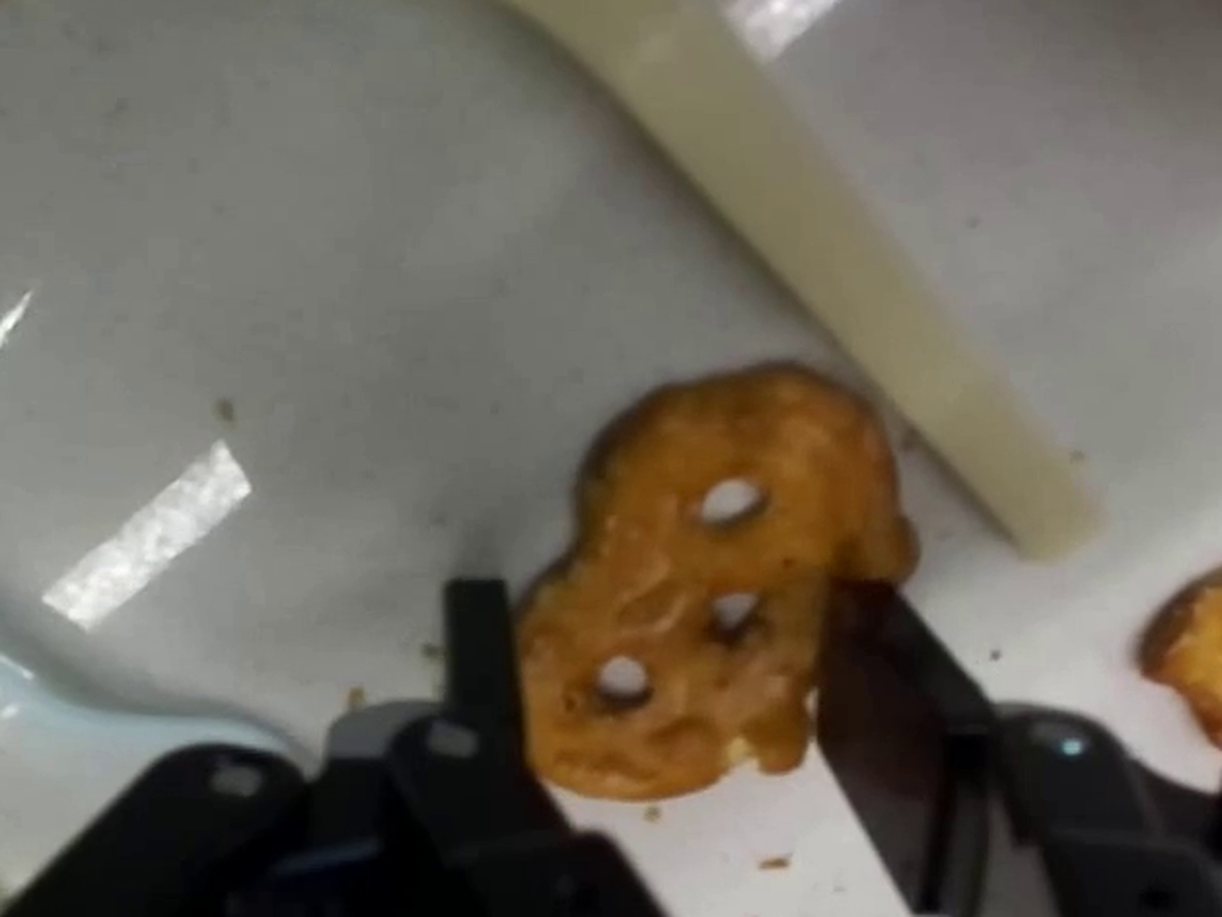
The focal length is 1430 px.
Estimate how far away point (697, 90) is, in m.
0.15
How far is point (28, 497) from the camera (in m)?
0.17
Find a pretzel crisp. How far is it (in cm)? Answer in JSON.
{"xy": [685, 588], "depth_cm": 17.1}
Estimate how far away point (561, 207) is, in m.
0.15
